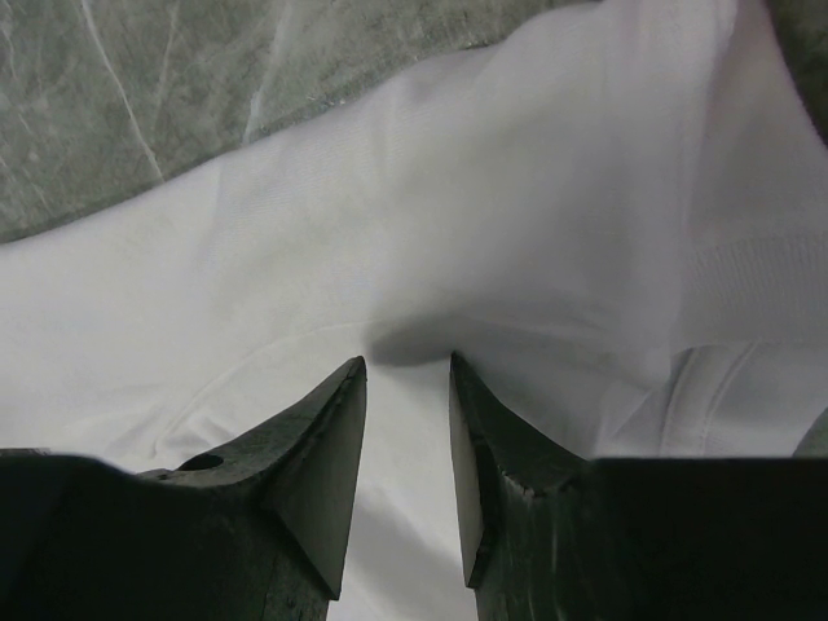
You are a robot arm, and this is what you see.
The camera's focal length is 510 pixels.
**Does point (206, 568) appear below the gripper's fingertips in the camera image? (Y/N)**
Y

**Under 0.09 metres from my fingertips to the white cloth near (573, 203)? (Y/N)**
Y

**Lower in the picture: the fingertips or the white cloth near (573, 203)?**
the fingertips

